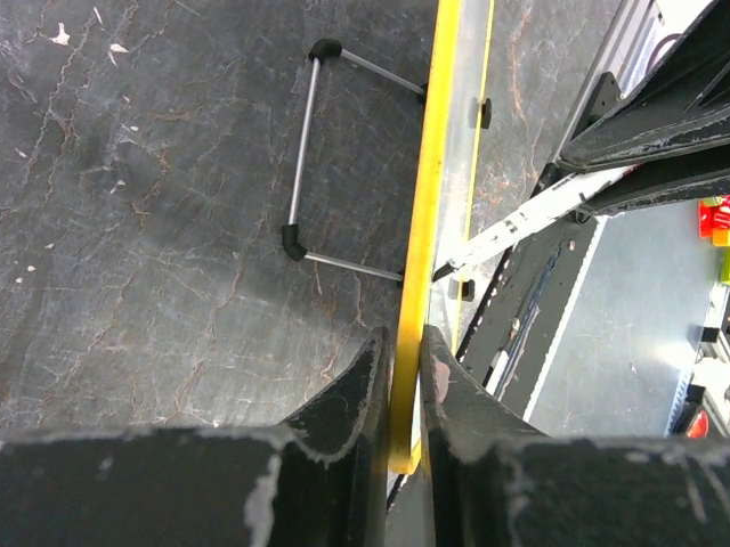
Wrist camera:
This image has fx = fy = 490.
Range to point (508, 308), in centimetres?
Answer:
47.8 centimetres.
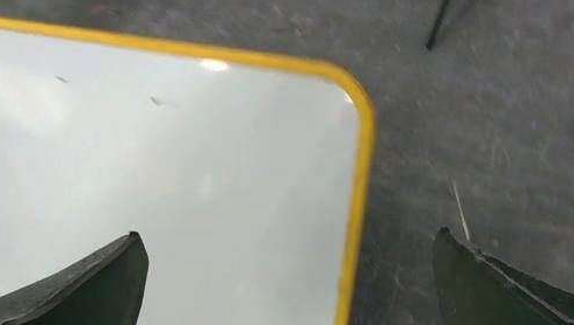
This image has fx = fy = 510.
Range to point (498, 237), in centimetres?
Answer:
36.5 centimetres.
